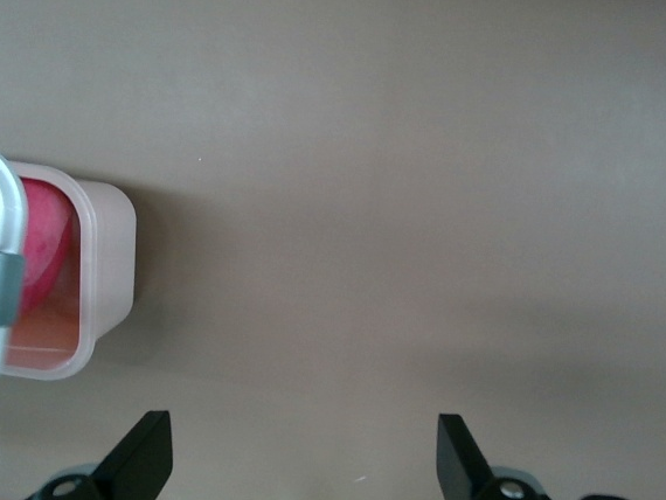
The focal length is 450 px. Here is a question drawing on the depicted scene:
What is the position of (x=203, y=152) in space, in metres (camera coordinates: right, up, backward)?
(-0.166, 0.125, -0.586)

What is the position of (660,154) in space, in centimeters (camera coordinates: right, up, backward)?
(39.1, 11.4, -53.2)

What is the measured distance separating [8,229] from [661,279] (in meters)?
0.712

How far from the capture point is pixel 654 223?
1.787ft

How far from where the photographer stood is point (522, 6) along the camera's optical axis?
20.59 inches

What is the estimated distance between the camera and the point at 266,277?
60.4 centimetres

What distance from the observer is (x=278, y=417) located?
0.635 metres

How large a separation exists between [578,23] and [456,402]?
49.0cm

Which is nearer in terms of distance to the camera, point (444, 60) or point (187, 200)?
point (444, 60)

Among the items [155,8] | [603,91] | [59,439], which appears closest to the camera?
[603,91]

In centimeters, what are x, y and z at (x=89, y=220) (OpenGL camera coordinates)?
(-25.0, 3.0, -46.7)

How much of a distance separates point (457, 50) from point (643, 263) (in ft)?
1.143

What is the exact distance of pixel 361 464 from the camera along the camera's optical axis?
2.079ft

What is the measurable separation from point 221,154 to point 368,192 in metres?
0.195

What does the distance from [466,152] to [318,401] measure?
1.263ft

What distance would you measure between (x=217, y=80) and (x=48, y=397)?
523 mm

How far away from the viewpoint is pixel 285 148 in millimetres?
575

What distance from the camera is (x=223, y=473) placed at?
658 mm

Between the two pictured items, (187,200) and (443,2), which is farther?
(187,200)

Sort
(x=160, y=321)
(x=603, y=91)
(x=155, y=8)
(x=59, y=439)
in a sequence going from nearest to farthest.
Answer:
(x=603, y=91) → (x=155, y=8) → (x=160, y=321) → (x=59, y=439)

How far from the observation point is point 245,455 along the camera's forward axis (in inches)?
25.57

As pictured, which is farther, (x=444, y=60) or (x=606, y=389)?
(x=606, y=389)

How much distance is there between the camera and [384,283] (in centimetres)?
58.9
